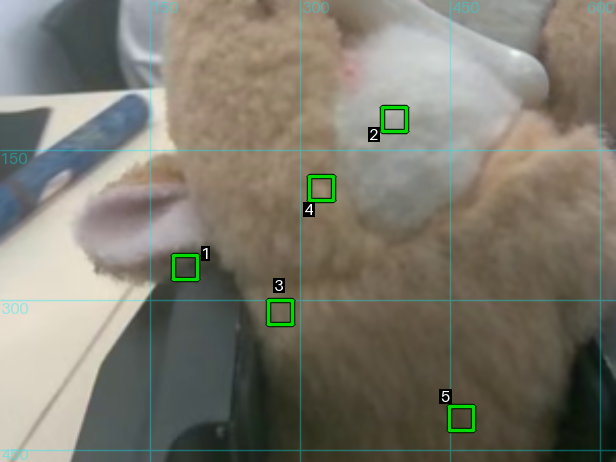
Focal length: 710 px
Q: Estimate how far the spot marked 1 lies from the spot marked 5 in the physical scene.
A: 3.1 centimeters
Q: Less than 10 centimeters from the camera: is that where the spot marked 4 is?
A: yes
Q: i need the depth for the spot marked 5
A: 6.8 centimeters
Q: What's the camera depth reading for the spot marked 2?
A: 7.0 centimeters
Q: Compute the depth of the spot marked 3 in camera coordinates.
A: 6.9 centimeters
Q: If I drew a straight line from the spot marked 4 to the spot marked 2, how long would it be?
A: 1.0 centimeters
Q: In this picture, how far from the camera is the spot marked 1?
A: 7.4 centimeters
